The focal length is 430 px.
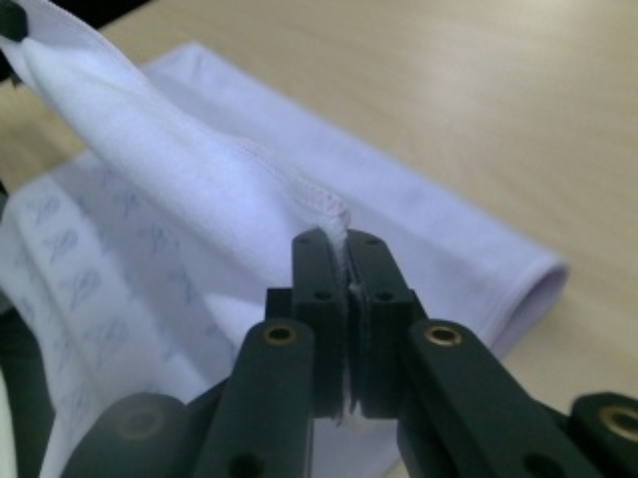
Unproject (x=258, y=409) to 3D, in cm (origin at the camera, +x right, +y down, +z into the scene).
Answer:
(-0.8, 2.1, 5.3)

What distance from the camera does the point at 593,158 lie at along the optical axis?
0.274 m

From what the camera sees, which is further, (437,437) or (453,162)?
(453,162)

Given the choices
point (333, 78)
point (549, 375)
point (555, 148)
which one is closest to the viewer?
point (549, 375)

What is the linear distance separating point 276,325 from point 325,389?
0.018m

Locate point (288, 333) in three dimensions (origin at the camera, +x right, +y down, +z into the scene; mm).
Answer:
(-5, 15, 71)

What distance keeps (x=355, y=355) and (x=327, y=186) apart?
224 millimetres

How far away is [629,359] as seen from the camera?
0.198m

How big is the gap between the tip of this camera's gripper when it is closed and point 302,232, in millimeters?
18

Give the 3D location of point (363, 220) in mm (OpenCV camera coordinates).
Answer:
(28, -12, 274)

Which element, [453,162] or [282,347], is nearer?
[282,347]

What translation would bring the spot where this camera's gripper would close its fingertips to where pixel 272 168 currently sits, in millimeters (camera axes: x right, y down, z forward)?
(-20, -31, 40)

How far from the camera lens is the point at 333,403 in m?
0.080

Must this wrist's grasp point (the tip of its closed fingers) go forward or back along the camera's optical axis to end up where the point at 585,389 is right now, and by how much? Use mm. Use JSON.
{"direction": "forward", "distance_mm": 81}

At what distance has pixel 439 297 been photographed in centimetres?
22.9

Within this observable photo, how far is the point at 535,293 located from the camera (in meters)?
0.223

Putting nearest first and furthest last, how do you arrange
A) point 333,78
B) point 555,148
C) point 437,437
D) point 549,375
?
point 437,437 < point 549,375 < point 555,148 < point 333,78

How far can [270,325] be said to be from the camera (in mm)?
72

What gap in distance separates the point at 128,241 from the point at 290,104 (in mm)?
178

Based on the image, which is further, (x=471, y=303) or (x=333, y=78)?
(x=333, y=78)

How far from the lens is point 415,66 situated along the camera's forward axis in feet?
1.214

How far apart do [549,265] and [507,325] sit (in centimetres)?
3.6

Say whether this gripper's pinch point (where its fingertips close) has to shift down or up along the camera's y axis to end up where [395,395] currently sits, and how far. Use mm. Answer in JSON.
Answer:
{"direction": "down", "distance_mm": 22}

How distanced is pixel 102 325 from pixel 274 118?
21.1 cm

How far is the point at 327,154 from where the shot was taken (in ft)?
1.054

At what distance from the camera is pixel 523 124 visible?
11.95 inches
